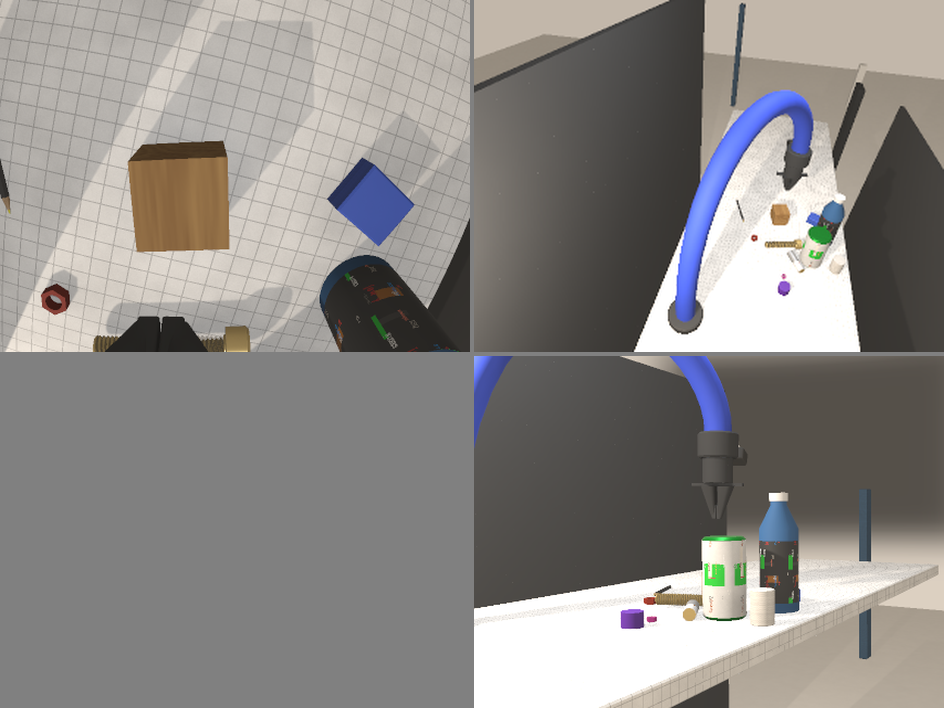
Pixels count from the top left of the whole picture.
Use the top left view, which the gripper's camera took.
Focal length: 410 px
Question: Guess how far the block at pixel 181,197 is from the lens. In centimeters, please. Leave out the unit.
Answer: 20.8

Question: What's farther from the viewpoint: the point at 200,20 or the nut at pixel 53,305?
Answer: nut at pixel 53,305

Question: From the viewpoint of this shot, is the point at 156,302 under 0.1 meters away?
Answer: no

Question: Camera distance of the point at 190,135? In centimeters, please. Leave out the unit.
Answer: 25.1

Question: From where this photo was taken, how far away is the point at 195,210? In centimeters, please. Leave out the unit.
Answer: 21.0

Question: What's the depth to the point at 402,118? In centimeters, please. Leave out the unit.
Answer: 25.7

